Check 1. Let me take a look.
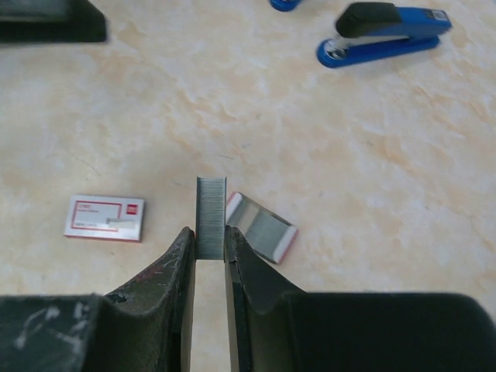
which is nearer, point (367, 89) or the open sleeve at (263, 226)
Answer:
The open sleeve at (263, 226).
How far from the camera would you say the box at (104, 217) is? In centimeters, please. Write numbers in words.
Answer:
Thirty centimetres.
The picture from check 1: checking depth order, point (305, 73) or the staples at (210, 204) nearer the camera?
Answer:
The staples at (210, 204).
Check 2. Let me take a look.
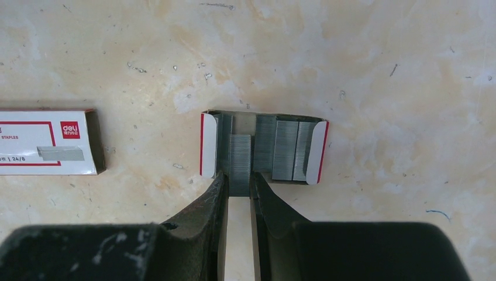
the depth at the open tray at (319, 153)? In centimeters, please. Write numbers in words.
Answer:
Fourteen centimetres.
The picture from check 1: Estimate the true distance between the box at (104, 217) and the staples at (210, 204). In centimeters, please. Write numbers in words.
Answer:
Twenty centimetres.
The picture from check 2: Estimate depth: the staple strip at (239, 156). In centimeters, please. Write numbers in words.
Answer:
Fifteen centimetres.
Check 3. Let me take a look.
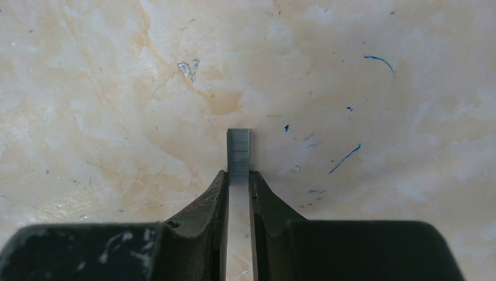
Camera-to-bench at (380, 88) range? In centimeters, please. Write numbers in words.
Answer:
Thirteen centimetres.
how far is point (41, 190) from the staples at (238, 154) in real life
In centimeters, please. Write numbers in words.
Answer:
Thirteen centimetres.
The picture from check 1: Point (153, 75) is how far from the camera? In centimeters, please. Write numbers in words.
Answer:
Thirty-seven centimetres.
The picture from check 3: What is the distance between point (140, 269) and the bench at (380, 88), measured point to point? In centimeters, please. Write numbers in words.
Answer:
Fourteen centimetres.
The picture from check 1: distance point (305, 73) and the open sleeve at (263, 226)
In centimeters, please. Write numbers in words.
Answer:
Nineteen centimetres.
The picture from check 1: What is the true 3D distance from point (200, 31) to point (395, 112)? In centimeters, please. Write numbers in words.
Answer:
Twenty-four centimetres.
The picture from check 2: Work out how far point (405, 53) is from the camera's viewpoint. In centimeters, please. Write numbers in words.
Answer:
Fourteen centimetres.
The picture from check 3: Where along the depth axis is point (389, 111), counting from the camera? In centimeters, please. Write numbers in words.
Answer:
Fourteen centimetres.
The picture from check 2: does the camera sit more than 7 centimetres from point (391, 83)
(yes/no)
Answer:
Yes.
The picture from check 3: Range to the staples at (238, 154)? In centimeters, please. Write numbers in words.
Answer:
Fifteen centimetres.
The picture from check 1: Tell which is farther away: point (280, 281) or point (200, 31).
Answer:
Point (200, 31).
